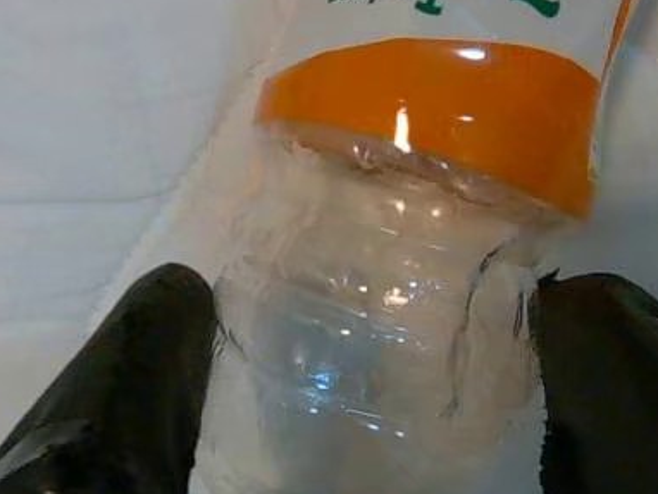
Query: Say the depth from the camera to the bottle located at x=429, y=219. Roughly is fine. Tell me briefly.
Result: Maybe 9 centimeters.
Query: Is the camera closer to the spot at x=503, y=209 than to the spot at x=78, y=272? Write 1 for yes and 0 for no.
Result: 1
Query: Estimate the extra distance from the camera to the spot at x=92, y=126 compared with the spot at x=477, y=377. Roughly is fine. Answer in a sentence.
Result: Depth difference is 3 centimeters.
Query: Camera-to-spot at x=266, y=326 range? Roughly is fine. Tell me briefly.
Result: Approximately 10 centimeters.
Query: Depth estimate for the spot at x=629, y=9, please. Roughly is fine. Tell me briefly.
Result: 10 centimeters.
